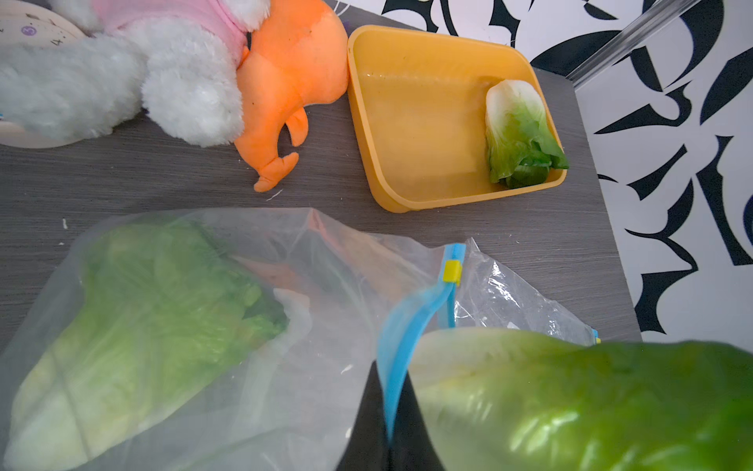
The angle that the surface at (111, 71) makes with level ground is 40 deg.
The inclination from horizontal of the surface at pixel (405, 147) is 2 deg.
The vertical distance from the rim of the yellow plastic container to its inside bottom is 6.3 cm.
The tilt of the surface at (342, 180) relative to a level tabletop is 0 deg.
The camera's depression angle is 66 deg.
